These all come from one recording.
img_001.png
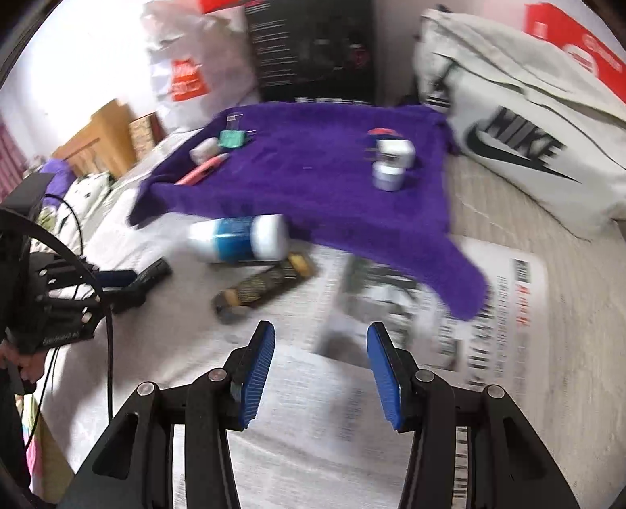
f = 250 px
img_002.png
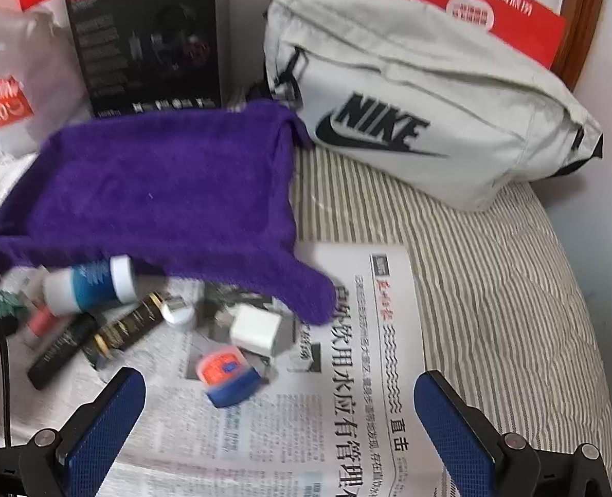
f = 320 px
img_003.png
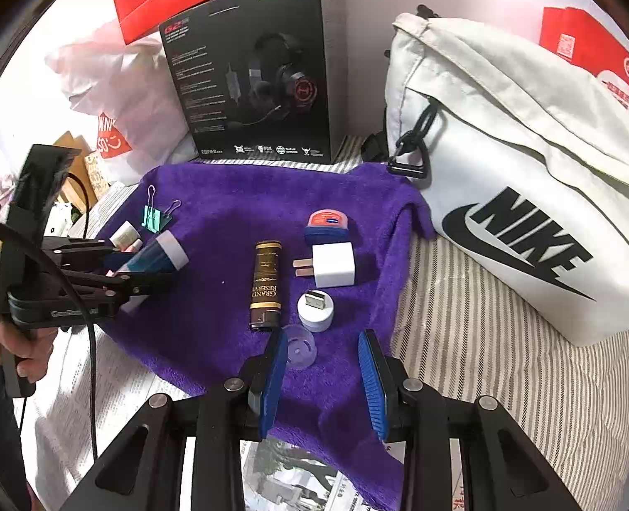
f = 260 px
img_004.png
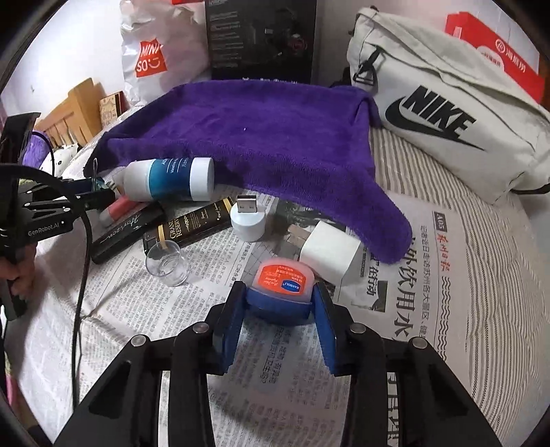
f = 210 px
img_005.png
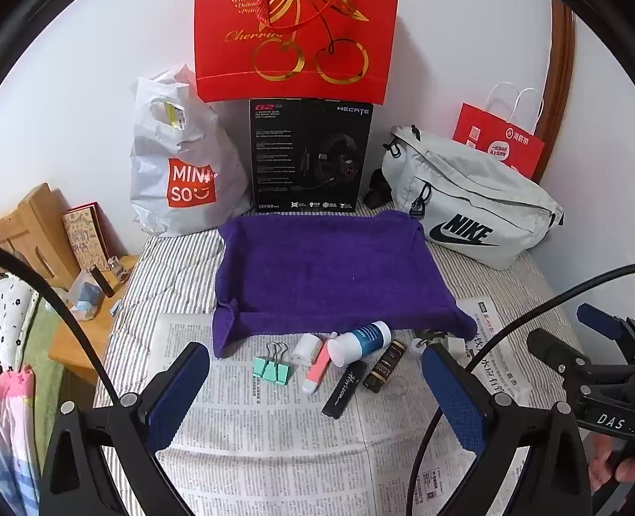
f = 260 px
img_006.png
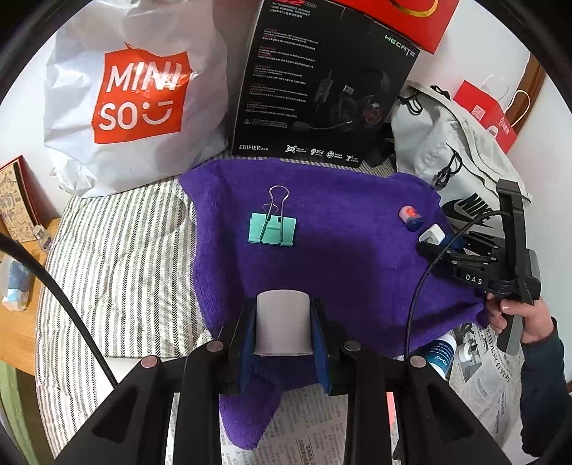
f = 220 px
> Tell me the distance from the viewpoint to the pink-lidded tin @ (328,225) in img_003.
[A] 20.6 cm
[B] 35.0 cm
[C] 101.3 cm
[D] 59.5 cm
A
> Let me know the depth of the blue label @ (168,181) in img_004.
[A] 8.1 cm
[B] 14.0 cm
B
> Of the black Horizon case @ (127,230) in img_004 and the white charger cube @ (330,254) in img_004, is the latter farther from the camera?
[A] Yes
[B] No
B
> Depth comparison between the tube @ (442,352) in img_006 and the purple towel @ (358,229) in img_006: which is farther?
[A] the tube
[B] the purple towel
B
